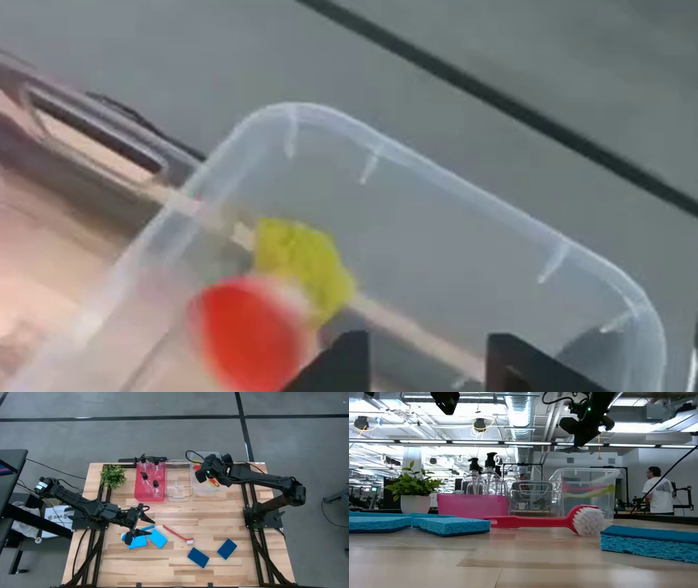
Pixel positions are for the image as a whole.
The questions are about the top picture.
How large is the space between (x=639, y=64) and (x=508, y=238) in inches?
91.63

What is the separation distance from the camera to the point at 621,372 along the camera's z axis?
252 millimetres

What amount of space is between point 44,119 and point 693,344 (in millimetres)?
1692

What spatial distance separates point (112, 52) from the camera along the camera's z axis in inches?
71.08

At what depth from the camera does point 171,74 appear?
5.932ft

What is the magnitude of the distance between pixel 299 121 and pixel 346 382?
0.198 meters

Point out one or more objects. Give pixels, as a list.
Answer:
- yellow-green brush (299, 257)

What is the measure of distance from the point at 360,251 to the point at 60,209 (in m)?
0.182

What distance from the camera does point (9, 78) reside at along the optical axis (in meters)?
0.334

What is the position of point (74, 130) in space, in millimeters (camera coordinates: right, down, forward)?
(-137, -32, 342)

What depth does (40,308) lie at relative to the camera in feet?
1.141

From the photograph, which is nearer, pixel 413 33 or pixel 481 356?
pixel 481 356

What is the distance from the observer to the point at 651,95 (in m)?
2.251

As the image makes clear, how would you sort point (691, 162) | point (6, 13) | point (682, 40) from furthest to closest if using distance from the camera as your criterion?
1. point (682, 40)
2. point (691, 162)
3. point (6, 13)

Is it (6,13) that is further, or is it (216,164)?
(6,13)

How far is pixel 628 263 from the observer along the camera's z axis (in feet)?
5.785

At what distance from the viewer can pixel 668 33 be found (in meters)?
2.526

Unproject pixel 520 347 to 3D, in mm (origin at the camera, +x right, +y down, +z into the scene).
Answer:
(26, 23, 98)
